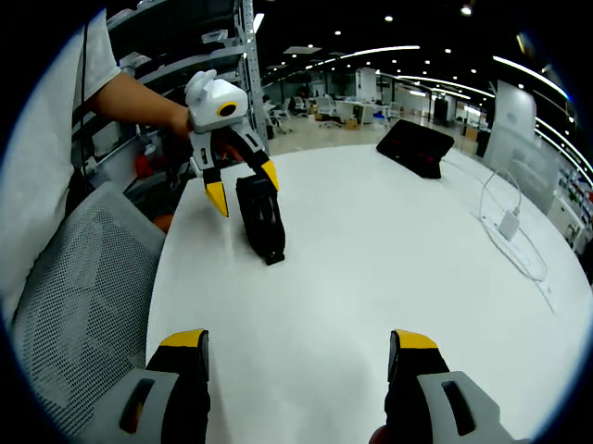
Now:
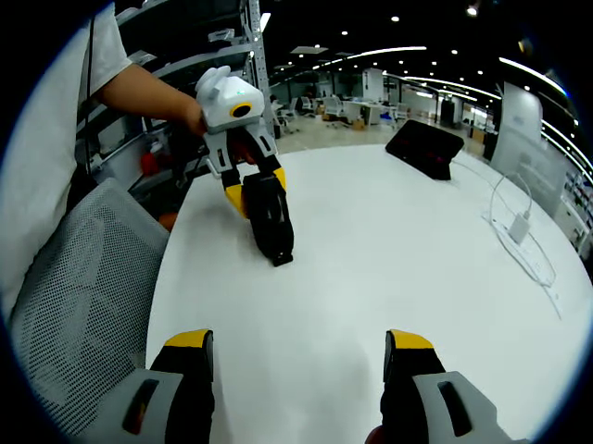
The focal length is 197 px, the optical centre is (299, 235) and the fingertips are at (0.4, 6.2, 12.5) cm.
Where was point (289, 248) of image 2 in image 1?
[281, 247]
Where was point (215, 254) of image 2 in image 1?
[210, 255]
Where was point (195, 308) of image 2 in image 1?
[190, 309]
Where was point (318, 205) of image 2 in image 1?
[309, 206]
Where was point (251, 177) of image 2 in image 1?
[245, 179]
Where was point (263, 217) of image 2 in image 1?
[255, 218]
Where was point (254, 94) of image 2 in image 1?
[238, 95]
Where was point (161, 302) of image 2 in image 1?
[159, 303]
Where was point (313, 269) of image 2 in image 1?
[305, 269]
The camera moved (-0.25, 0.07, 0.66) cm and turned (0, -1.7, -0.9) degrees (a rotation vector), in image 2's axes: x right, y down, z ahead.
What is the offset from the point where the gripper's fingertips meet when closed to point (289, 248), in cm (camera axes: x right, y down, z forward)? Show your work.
Same point in image 1: (281, 247)
Lens distortion: small
With the camera's turn undone = (281, 247) rotated by (0, 1.7, 0.9) degrees = (287, 247)
Shift in x = 287 - 289 = -2 px, too small to triangulate
Depth by eye ≈ 22.5 cm
Right of the camera = (x - centre x) × depth / focal length = (289 - 299) × 22.5 / 197 = -1.1 cm
Down from the camera = (y - centre y) × depth / focal length = (248 - 235) × 22.5 / 197 = 1.5 cm
Offset = (right, down, depth) - fingertips = (-1.1, 1.5, 22.5) - (0.4, 6.2, 12.5) = (-1.5, -4.7, 10.0) cm
Is that point where the fingertips would close? no
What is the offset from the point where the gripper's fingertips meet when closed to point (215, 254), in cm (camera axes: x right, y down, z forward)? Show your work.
Same point in image 1: (210, 255)
Lens distortion: small
With the camera's turn undone = (210, 255) rotated by (0, 1.7, 0.9) degrees = (217, 253)
Shift in x = 217 - 215 = 2 px, too small to triangulate
Depth by eye ≈ 24.1 cm
Right of the camera ≈ -11.0 cm
Down from the camera ≈ 2.6 cm
Offset = (right, down, depth) - fingertips = (-11.0, 2.6, 24.1) - (0.4, 6.2, 12.5) = (-11.4, -3.6, 11.6) cm
Is that point where the fingertips would close? no
